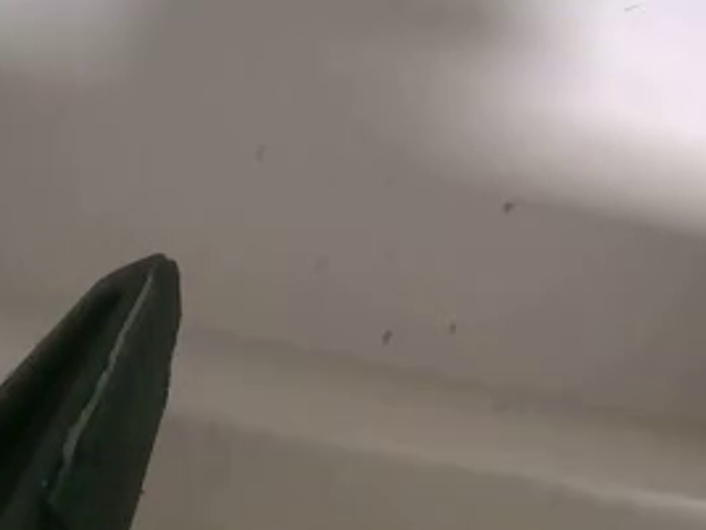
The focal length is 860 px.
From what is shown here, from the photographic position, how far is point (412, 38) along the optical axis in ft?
0.912

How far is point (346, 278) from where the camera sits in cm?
27.7

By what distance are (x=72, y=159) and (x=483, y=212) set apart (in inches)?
4.99

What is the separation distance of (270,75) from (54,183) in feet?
0.238

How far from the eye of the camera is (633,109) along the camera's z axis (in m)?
0.281

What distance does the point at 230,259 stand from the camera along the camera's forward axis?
274mm

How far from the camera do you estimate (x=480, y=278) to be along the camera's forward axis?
279mm

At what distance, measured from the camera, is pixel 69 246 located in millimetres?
273

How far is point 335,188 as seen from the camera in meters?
0.277

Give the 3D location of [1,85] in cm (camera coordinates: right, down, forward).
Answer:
(-10.3, -5.2, 27.2)

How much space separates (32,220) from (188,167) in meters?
0.048

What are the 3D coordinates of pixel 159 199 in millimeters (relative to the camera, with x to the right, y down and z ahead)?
(-58, -20, 274)

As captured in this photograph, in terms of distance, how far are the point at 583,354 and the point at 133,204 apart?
150 millimetres

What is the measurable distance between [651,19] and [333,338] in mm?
148

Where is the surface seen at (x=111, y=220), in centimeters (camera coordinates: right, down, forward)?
(-7.2, -1.3, 27.4)

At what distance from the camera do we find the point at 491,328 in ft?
0.913

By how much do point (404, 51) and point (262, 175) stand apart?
0.060 meters

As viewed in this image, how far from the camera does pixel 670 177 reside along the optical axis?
0.281 metres
